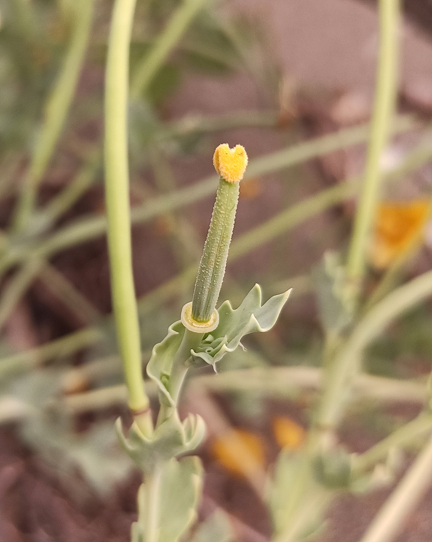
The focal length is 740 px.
please estimate depth for the elongated green capsule at (219, 231)

Somewhere near 0.170 metres.

please estimate depth for the fuzzy yellow bud tip at (230, 162)

Somewhere near 0.168 metres.

please estimate depth for the point at (333, 463)

Somewhere near 0.229 metres.

please estimate depth for the point at (332, 403)

Somewhere near 0.252 metres.

